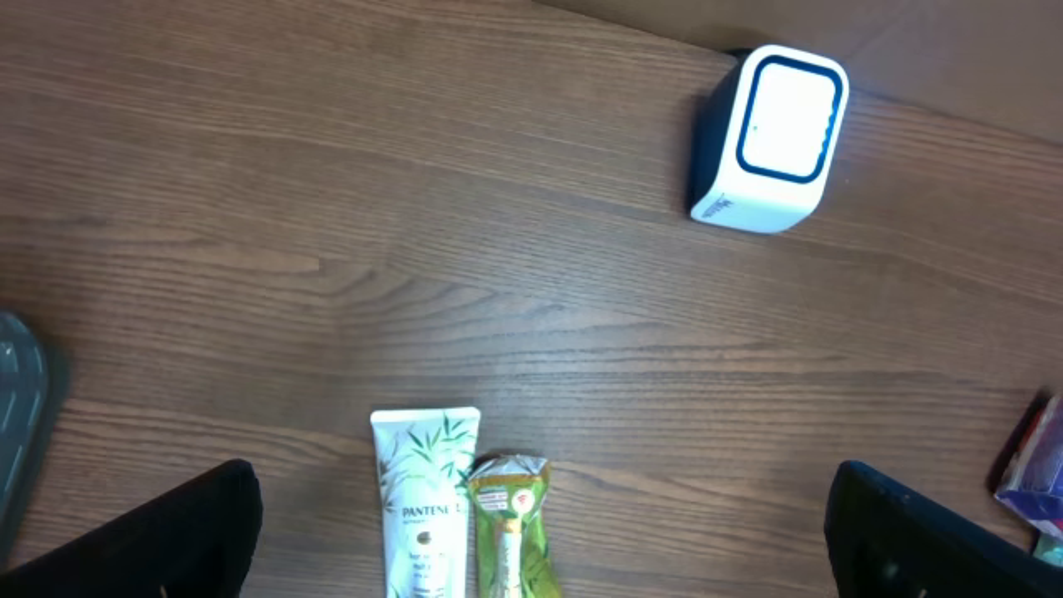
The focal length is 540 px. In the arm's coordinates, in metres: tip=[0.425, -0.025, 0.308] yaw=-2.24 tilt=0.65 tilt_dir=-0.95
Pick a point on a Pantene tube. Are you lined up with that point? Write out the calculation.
Pantene tube: at (422, 437)
Going straight down, the gripper lands at: (444, 412)
Gap right in the picture ≈ -0.015 m
Gap up in the picture ≈ -0.017 m
Picture right, in the arm's axes = (cos(yaw), sin(yaw)) = (cos(-2.24), sin(-2.24)) = (-0.620, -0.784)
Picture up, in the arm's axes = (-sin(yaw), cos(yaw)) = (0.784, -0.620)
Move = gap right × picture right + gap up × picture up = -0.015 × (-0.620, -0.784) + (-0.017) × (0.784, -0.620) = (-0.004, 0.022) m
Target = tip + move = (0.425, -0.025) + (-0.004, 0.022) = (0.421, -0.003) m
Length of the move = √((-0.004)² + 0.022²) = 0.022 m
Lined up (within 0.02 m)? 0.022 ≥ 0.02, so no
